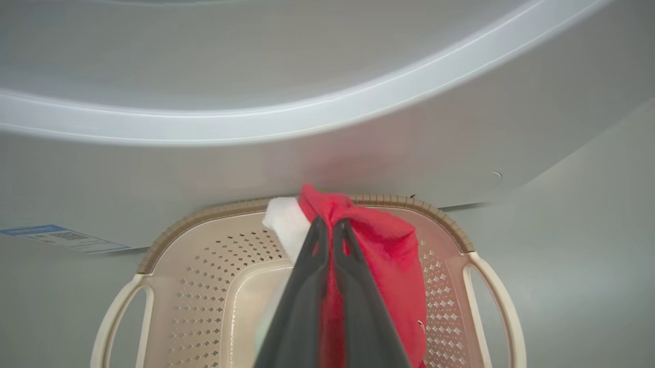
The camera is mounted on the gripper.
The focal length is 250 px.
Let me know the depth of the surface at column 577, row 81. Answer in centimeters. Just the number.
16.2
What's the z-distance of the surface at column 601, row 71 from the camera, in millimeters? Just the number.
157
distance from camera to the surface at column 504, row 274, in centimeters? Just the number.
38.2
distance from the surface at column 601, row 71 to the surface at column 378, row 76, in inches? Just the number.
6.0
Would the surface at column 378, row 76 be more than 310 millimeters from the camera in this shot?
Nope.
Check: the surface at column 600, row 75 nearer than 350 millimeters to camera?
Yep.
